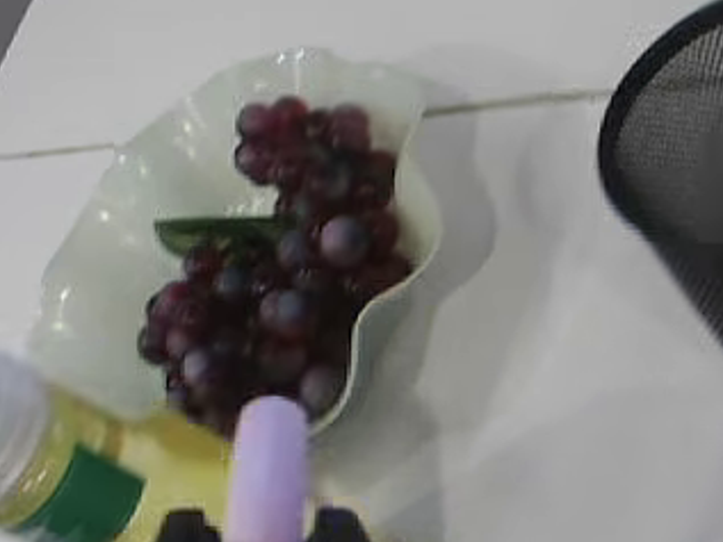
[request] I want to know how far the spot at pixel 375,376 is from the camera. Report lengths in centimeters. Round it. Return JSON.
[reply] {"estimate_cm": 48}
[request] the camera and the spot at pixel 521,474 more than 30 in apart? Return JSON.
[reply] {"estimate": false}
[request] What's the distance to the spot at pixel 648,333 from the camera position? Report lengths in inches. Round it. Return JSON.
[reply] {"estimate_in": 16}
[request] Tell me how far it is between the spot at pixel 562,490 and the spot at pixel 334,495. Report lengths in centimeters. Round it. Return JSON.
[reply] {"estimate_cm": 10}
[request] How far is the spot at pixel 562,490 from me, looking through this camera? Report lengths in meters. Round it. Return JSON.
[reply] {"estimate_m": 0.40}
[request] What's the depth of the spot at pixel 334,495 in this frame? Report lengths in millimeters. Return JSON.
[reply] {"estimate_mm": 458}
